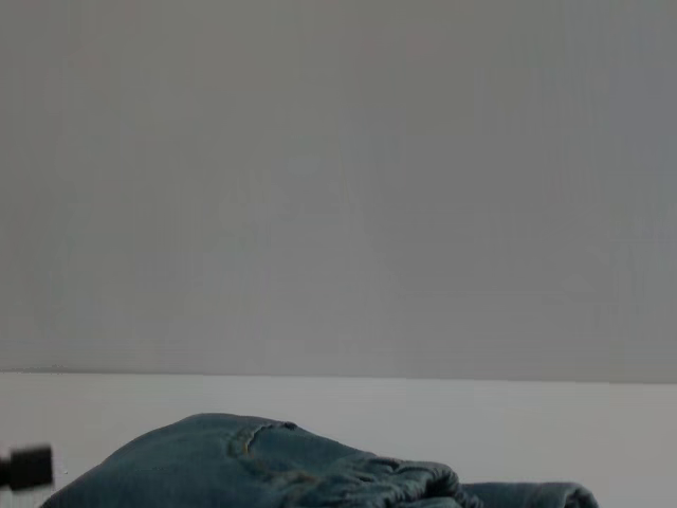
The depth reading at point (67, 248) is 63.9 centimeters.
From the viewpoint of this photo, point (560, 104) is 38.6 centimeters away.
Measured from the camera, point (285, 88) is 46.3 centimeters away.
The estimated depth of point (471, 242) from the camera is 44.5 centimeters.
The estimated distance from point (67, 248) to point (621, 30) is 52.6 centimeters.
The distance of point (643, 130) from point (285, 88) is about 23.9 centimeters.
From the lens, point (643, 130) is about 37.2 centimeters away.
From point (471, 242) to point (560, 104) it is 10.9 centimeters.
